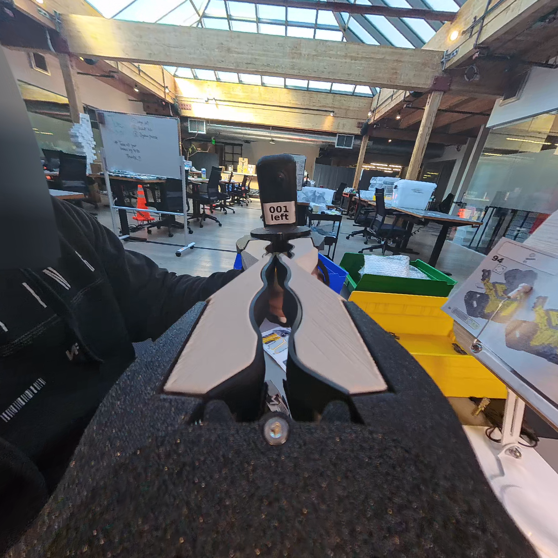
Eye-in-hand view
By my estimate, the surface at (236, 317) is 9 cm from the camera.
The distance between the lens and the surface at (321, 316) is 9 cm.
For the surface at (379, 318) versus the surface at (404, 262), closer to the camera is the surface at (379, 318).
The camera is separated from the surface at (449, 257) by 432 cm.
